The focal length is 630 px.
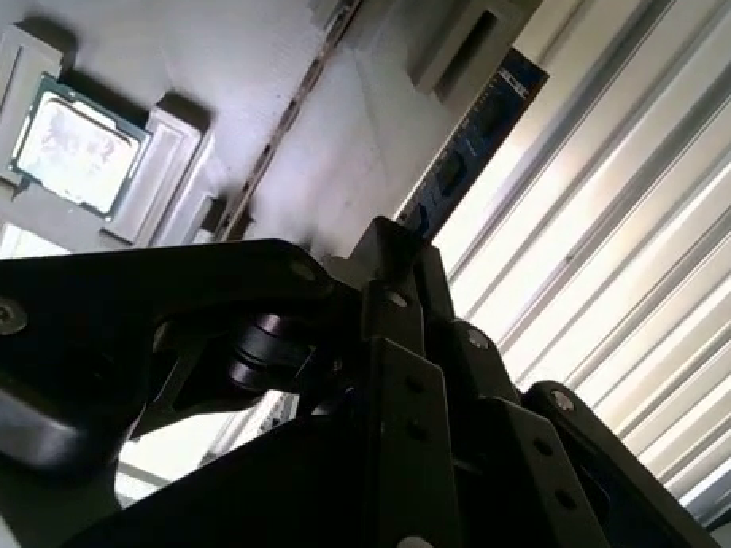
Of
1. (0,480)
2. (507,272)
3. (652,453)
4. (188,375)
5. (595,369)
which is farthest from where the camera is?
(652,453)

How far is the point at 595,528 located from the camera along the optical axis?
0.253 ft

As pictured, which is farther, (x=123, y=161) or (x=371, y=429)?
(x=123, y=161)

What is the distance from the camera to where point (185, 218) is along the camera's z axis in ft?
0.756

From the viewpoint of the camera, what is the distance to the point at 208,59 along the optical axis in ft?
0.676

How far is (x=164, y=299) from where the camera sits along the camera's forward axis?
90 mm

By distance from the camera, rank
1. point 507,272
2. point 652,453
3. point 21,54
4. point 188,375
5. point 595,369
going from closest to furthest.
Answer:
1. point 188,375
2. point 21,54
3. point 507,272
4. point 595,369
5. point 652,453

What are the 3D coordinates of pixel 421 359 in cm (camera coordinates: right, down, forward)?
(0.9, 1.4, 9.9)

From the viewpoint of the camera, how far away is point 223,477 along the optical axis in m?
0.073

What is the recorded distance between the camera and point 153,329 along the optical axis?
0.084 metres

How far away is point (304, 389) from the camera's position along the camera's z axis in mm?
110

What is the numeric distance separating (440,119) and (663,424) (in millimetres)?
184

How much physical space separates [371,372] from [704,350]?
0.768ft

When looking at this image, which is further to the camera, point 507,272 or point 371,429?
point 507,272

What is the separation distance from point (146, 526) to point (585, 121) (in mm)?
205

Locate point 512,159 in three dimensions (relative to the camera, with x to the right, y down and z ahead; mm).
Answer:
(54, -42, 230)

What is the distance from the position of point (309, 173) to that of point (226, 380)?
0.431 feet

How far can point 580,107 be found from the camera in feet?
0.723

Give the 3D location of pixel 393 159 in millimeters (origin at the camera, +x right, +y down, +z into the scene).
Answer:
(10, -40, 224)

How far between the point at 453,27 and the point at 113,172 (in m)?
0.121

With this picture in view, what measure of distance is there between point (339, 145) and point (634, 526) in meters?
0.159

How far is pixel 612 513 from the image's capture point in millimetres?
97
